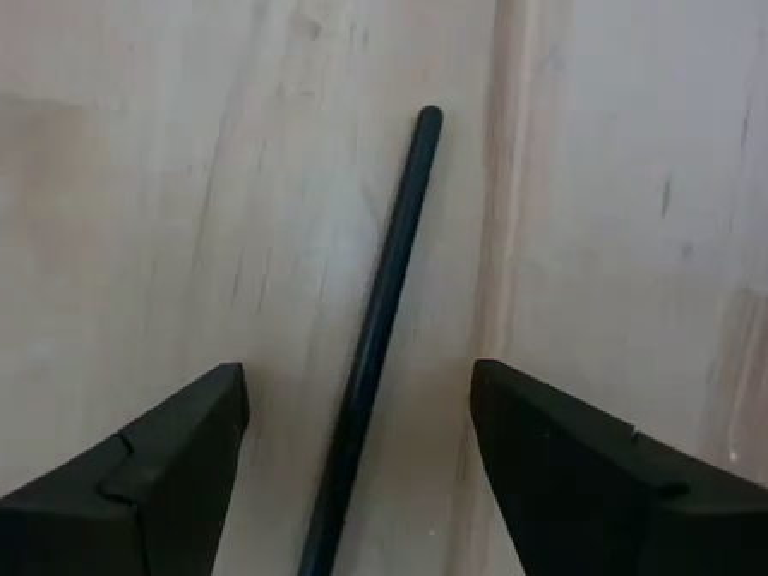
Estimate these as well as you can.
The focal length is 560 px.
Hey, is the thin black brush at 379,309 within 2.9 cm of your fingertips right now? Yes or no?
yes
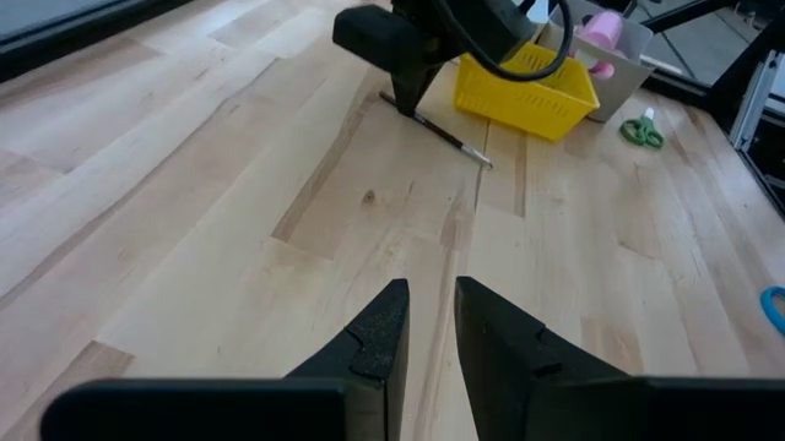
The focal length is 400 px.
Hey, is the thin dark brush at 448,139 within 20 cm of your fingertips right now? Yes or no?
no
